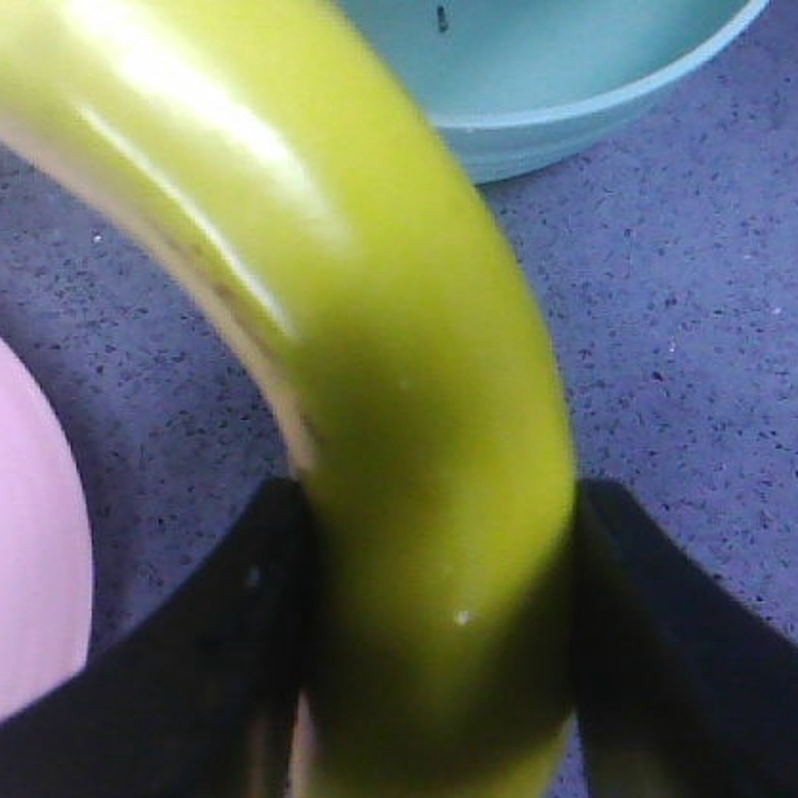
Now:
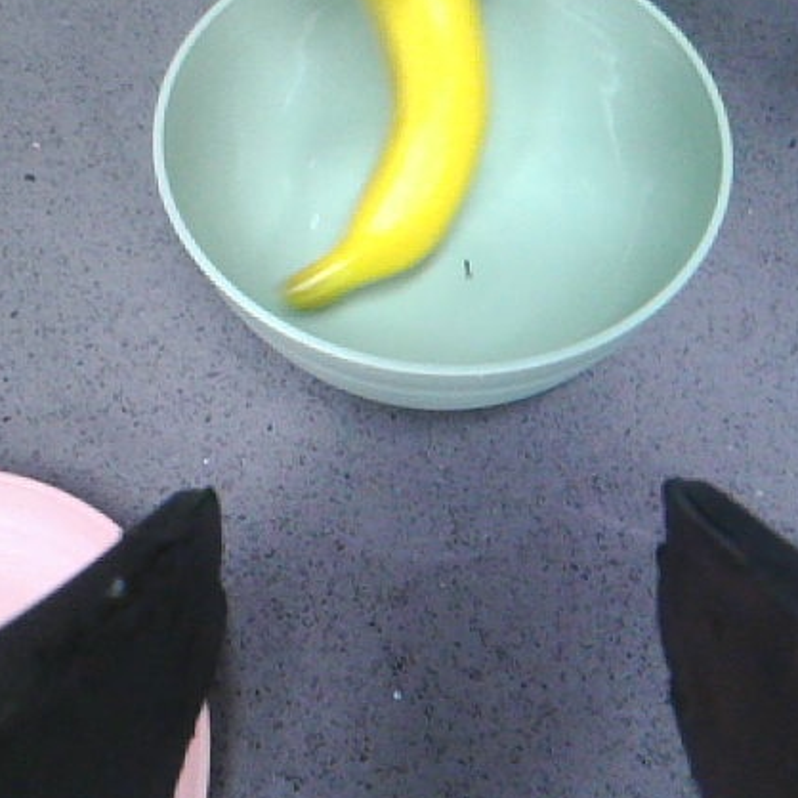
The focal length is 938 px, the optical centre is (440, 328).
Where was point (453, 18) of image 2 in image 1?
out of view
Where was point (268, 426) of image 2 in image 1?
hidden
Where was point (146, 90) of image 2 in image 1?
out of view
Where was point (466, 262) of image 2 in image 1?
[440, 9]
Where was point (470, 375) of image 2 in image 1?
[451, 125]
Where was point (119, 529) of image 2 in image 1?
out of view
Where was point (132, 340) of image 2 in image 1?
hidden
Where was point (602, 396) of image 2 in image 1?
[599, 187]
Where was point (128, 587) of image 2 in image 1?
on the gripper
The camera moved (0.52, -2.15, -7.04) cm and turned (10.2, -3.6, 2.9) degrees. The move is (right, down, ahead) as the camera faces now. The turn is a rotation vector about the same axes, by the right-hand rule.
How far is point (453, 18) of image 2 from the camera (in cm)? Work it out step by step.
Match in image 1: out of view, so can't triangulate
Estimated depth ≈ 34.2 cm
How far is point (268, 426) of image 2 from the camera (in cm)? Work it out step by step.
Match in image 1: hidden, so can't triangulate
Estimated depth ≈ 36.1 cm
